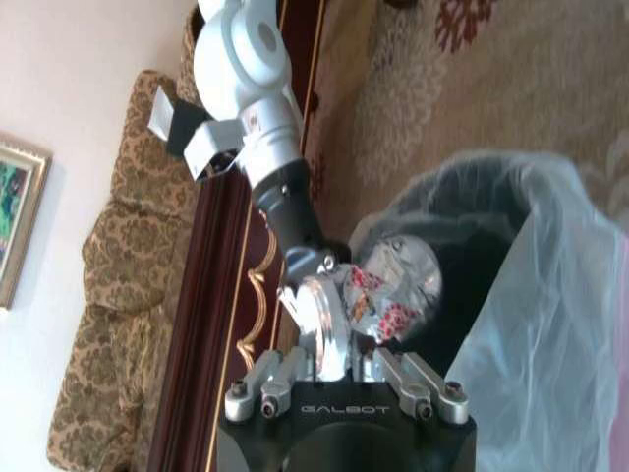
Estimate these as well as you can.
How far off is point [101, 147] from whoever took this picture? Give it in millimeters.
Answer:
The camera sees point [101, 147] at a depth of 2216 millimeters.
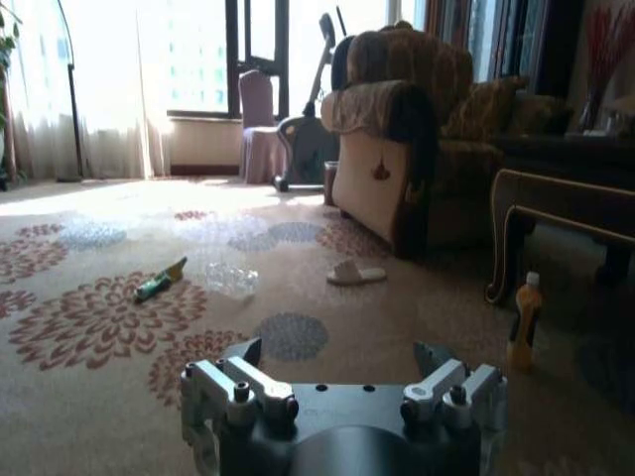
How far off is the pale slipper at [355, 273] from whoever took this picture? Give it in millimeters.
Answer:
The camera sees the pale slipper at [355, 273] at a depth of 1418 millimeters.
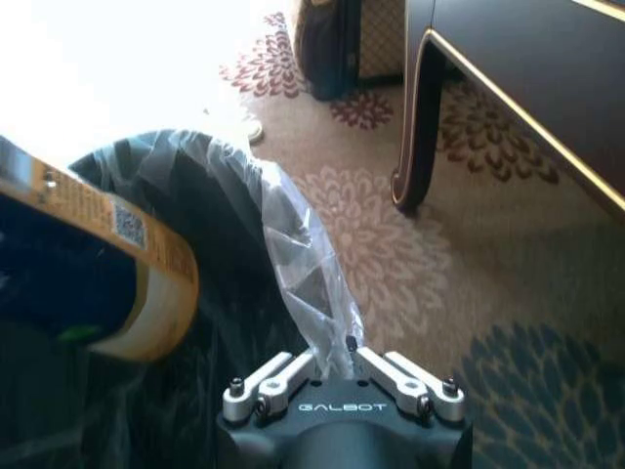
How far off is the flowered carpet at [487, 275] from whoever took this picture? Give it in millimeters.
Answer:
The camera sees the flowered carpet at [487, 275] at a depth of 630 millimeters.
